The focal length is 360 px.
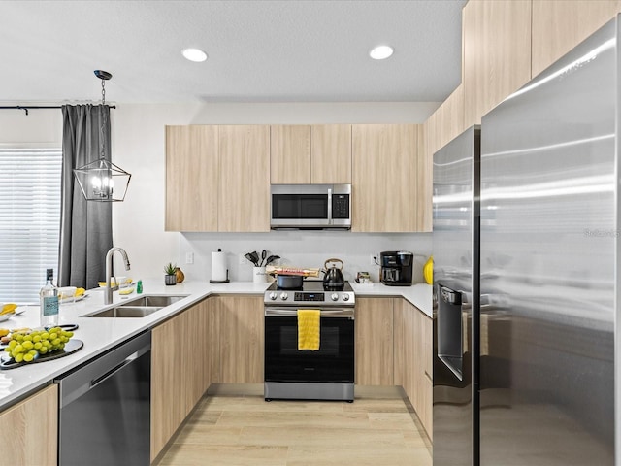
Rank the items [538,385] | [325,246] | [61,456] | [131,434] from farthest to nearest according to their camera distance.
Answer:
[325,246] → [131,434] → [61,456] → [538,385]

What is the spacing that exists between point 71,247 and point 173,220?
108 cm

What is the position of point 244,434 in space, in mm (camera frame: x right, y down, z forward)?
(-452, 1370, 2482)

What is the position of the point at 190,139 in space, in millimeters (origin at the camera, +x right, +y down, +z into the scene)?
(-1082, -845, 3293)

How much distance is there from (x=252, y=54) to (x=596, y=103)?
2443mm

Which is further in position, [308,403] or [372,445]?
[308,403]

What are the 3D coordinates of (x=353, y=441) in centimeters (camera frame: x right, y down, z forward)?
(29, 138, 241)

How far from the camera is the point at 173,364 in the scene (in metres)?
2.26

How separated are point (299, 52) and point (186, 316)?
2.01 metres

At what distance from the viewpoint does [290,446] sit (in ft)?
7.70

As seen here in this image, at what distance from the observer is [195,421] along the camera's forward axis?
8.68 feet

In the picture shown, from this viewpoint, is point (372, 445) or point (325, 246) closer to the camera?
point (372, 445)

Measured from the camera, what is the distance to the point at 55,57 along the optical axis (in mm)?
2719

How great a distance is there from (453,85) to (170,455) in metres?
3.54

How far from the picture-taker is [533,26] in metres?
1.00

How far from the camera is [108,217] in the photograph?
11.7ft

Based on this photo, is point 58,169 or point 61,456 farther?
point 58,169

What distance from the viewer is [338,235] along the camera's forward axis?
11.9ft

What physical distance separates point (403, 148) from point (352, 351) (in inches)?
71.1

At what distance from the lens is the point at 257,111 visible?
11.9 ft

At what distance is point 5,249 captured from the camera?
12.0 feet

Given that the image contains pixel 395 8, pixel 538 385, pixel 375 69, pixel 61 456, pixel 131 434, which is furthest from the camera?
pixel 375 69

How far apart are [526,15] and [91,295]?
2.93 metres
